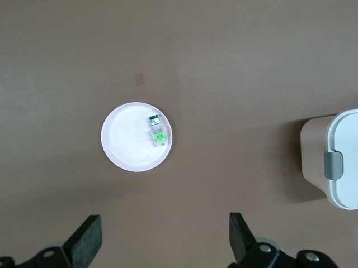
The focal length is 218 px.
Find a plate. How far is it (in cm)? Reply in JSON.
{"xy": [126, 142], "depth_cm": 57.9}
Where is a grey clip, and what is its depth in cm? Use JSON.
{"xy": [334, 165], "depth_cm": 48.7}
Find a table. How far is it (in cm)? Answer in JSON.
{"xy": [165, 237], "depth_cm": 62.7}
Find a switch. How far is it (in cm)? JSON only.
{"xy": [158, 132], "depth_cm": 56.1}
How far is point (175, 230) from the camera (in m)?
0.627
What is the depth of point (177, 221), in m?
0.625
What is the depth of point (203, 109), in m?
0.594
